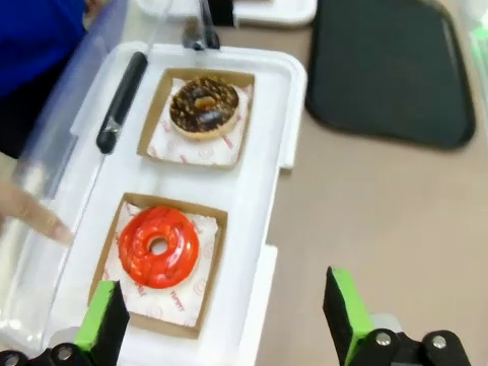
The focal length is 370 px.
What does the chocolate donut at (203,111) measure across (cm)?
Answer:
~8.9 centimeters
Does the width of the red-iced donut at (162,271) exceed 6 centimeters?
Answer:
Yes
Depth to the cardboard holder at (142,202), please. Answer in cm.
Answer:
~43.3 centimeters
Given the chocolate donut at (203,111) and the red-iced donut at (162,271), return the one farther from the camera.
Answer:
The chocolate donut
